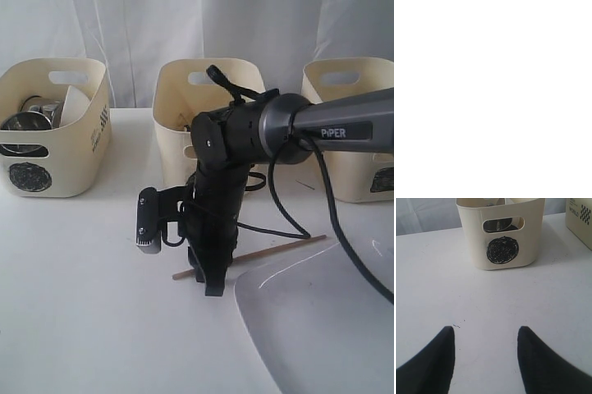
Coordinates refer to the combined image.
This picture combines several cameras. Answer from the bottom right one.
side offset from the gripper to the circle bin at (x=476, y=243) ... 1.5 cm left
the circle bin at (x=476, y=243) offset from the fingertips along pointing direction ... 28.3 cm
